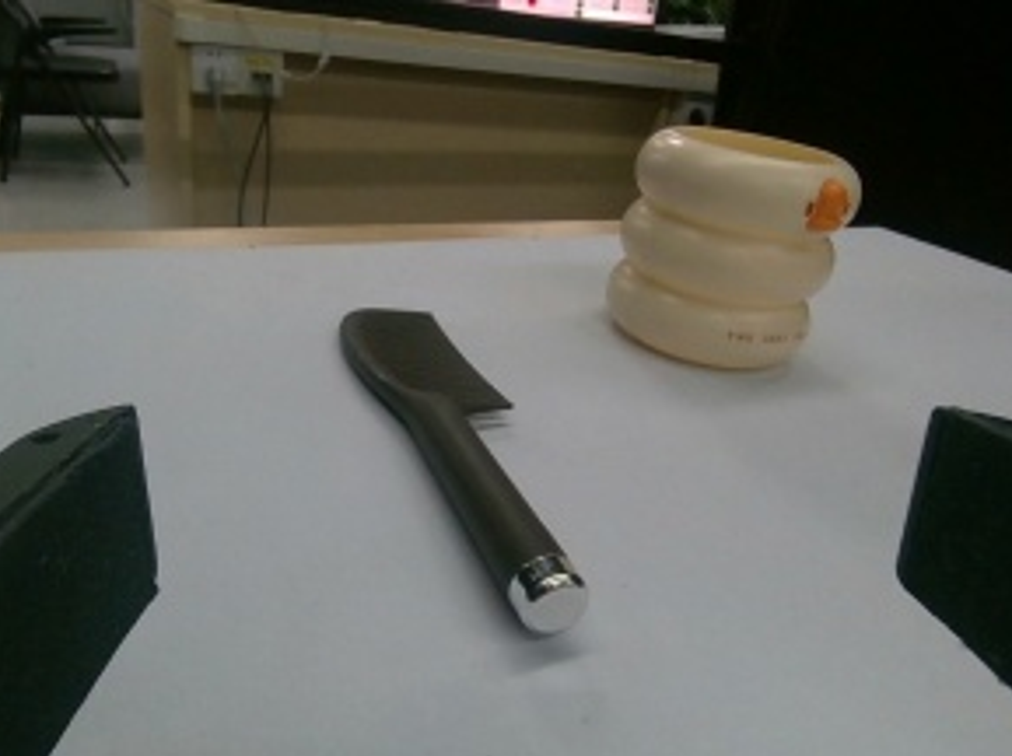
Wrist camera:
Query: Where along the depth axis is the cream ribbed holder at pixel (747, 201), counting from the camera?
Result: About 32.6 cm from the camera.
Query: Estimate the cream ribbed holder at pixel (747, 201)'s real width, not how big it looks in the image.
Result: Approximately 9.6 cm.
